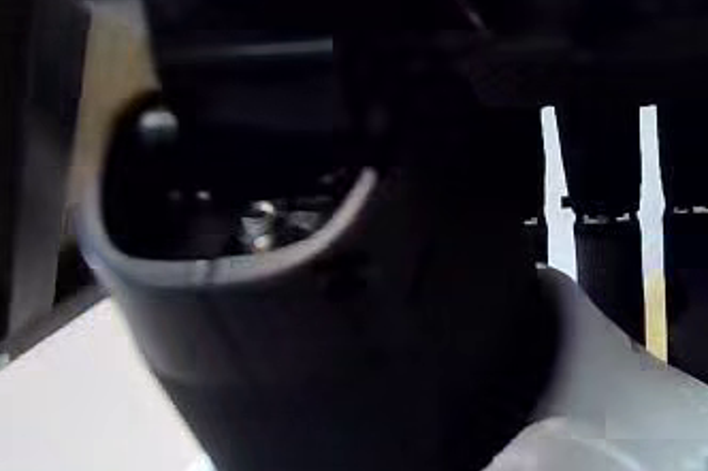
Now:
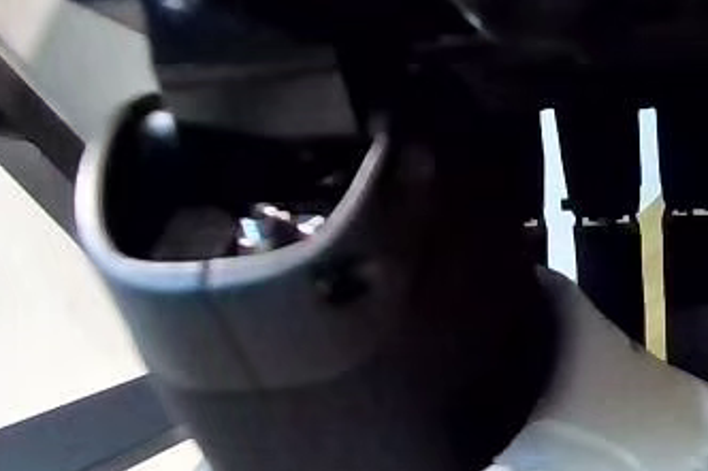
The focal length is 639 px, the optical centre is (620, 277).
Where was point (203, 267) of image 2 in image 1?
on the gripper
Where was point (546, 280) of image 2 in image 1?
on the gripper
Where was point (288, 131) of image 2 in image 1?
on the gripper
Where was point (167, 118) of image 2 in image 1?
on the gripper
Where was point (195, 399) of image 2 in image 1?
on the gripper
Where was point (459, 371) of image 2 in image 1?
on the gripper
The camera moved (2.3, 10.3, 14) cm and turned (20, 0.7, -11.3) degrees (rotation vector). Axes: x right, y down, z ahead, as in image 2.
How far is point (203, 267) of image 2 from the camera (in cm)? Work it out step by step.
Match in image 1: it moves with the camera, so can't triangulate
Depth by eye ≈ 5.6 cm
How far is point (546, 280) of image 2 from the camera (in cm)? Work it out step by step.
Match in image 1: it moves with the camera, so can't triangulate
Depth by eye ≈ 8.5 cm
